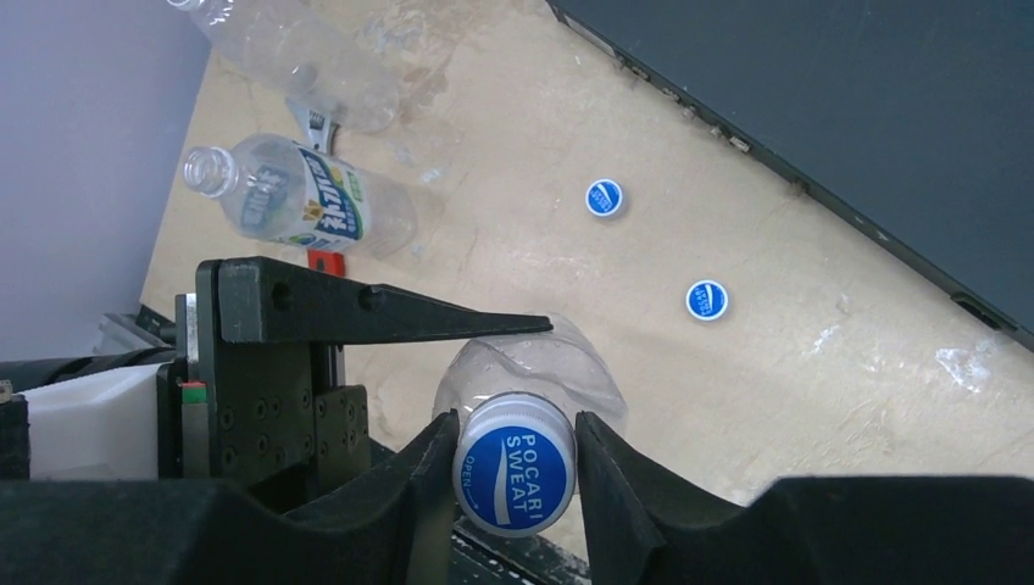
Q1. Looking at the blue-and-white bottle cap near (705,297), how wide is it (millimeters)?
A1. 29

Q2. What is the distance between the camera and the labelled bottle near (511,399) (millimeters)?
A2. 135

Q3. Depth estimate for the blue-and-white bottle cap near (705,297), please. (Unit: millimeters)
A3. 381

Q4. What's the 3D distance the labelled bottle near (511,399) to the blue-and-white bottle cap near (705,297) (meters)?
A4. 0.281

